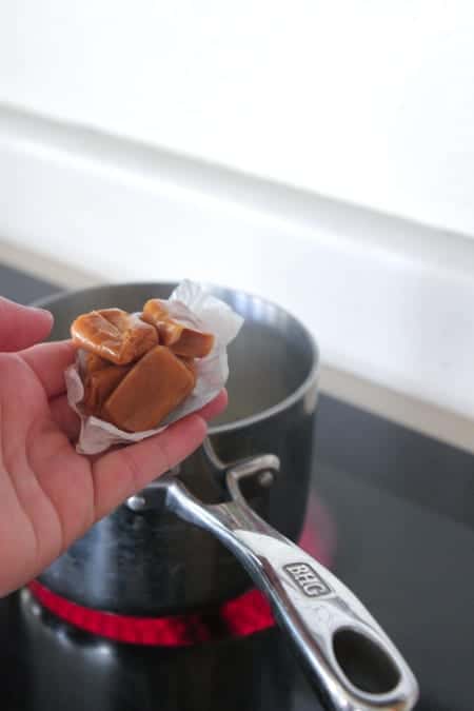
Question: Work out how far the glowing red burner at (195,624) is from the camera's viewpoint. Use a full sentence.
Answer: The estimated depth of the glowing red burner at (195,624) from the camera is 76.5 cm.

